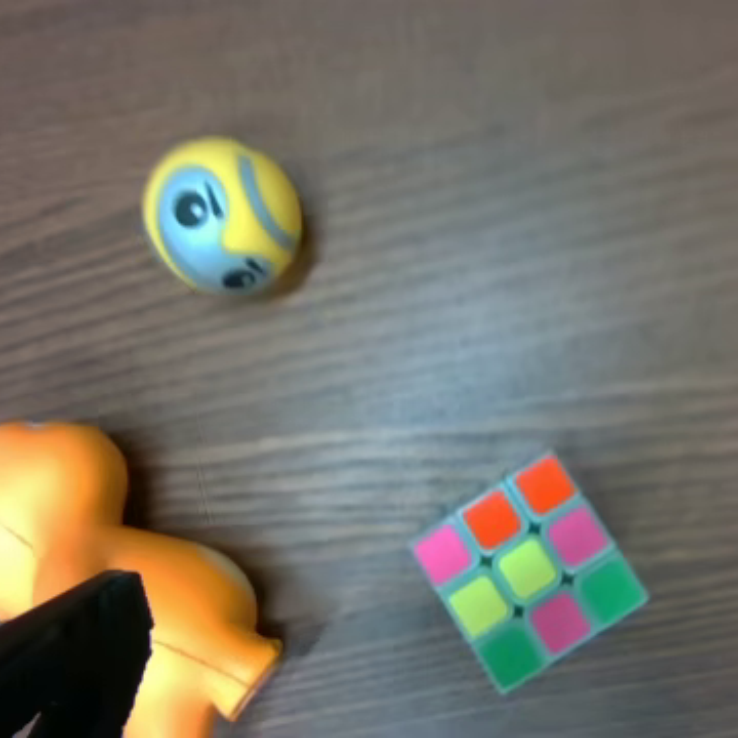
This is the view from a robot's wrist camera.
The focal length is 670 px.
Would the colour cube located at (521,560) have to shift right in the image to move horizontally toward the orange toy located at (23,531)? no
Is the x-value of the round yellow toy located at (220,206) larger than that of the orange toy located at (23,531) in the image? yes
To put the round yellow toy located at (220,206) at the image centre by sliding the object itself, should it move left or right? right
